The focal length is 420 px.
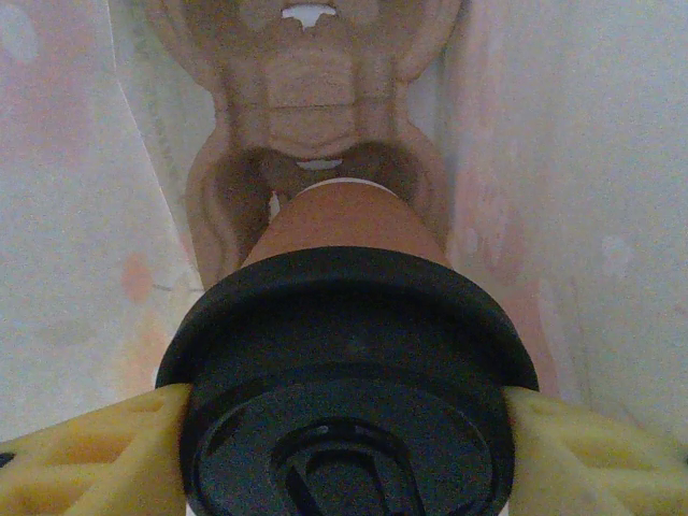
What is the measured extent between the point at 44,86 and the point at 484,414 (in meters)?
0.22

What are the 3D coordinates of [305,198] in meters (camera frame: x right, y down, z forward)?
(-0.012, -0.020, 0.145)

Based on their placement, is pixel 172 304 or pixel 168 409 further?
pixel 172 304

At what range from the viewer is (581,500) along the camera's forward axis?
62 mm

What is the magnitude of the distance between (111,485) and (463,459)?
0.193 feet

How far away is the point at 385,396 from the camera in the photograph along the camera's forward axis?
6.9 cm

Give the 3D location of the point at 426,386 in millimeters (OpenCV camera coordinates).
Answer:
(14, 21, 69)

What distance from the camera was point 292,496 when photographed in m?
0.08

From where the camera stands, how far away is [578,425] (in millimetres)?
74

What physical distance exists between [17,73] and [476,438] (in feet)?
0.74

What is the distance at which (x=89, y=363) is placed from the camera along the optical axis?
10.27 inches

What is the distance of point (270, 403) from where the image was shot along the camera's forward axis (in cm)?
7.0

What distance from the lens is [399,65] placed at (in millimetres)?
155

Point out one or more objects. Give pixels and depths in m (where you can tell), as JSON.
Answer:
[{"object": "pulp carrier", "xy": [306, 97]}, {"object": "takeout coffee", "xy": [344, 230], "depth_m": 0.106}]

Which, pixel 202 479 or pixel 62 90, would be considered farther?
pixel 62 90

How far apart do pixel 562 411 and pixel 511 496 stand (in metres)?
0.02

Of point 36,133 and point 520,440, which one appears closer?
point 520,440

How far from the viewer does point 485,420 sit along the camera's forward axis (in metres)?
0.07
